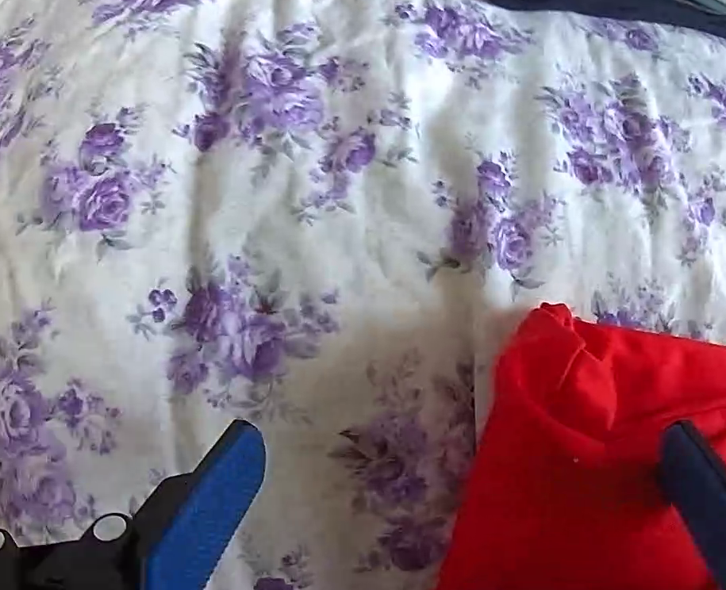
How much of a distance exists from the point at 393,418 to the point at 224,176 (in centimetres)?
10.1

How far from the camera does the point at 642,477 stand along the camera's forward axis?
0.101m

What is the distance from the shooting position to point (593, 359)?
0.388ft

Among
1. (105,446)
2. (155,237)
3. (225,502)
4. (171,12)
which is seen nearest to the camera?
(225,502)

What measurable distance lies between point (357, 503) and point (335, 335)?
2.07 inches

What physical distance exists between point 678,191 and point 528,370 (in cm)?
13.1

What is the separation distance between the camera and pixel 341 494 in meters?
0.140

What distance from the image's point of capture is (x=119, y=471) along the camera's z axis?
12.7cm

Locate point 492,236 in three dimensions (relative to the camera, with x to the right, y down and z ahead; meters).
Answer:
(0.046, -0.021, 0.168)

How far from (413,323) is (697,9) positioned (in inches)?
10.56

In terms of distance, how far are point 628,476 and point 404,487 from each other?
0.067 metres

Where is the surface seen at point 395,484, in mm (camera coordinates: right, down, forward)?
(8, 58, 142)

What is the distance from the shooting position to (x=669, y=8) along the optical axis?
0.697ft

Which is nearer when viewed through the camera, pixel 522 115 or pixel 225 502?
pixel 225 502

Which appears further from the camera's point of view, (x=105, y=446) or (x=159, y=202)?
(x=159, y=202)

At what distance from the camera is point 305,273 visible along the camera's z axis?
16.0 cm

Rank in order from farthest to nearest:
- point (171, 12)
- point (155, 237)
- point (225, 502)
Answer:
point (171, 12) > point (155, 237) > point (225, 502)

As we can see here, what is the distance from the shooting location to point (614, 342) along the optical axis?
5.59 inches

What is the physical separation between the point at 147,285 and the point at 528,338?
11.9 centimetres

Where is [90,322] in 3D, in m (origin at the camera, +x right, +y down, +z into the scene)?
(-0.087, 0.008, 0.137)

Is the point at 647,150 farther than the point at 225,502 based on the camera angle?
Yes

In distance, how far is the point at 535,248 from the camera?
16.8cm

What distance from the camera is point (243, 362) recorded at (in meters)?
0.150
